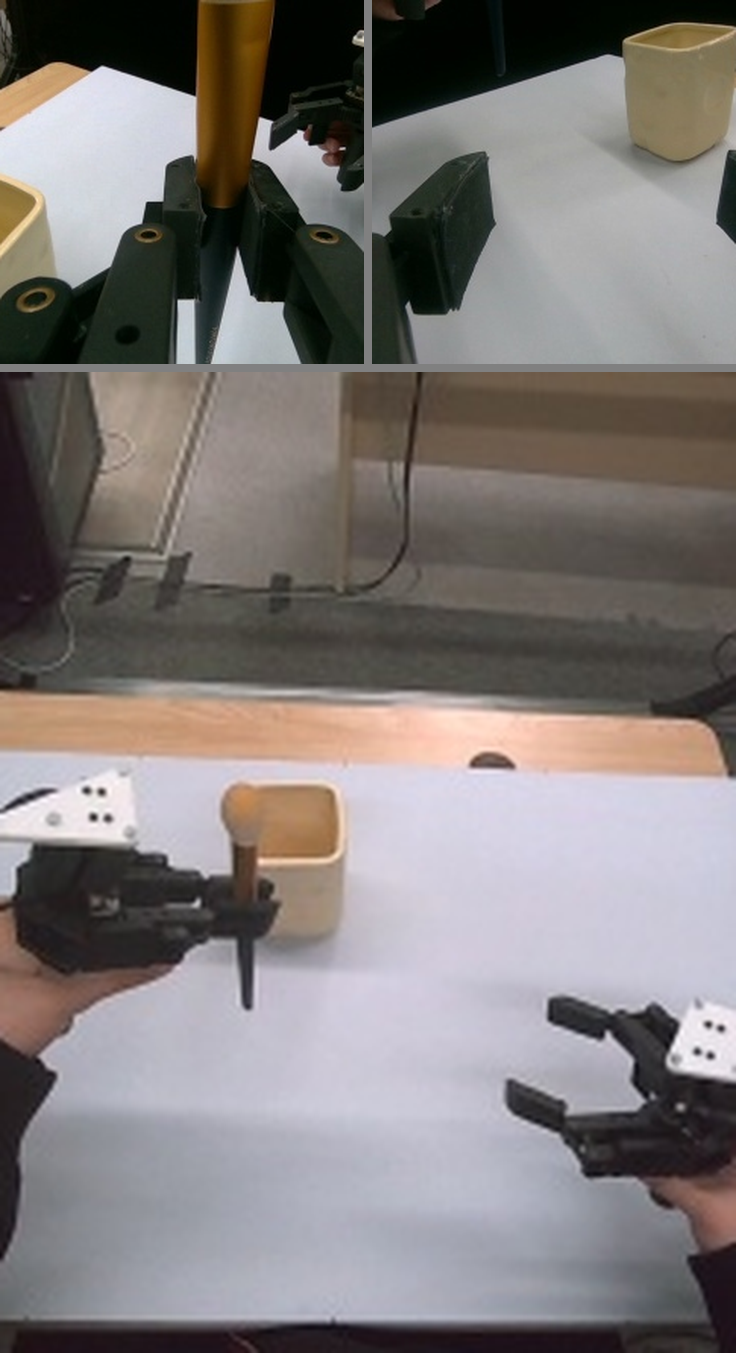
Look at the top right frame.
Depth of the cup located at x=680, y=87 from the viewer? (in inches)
10.8 inches
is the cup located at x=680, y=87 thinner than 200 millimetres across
Yes
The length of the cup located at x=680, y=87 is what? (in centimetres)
14.0 centimetres
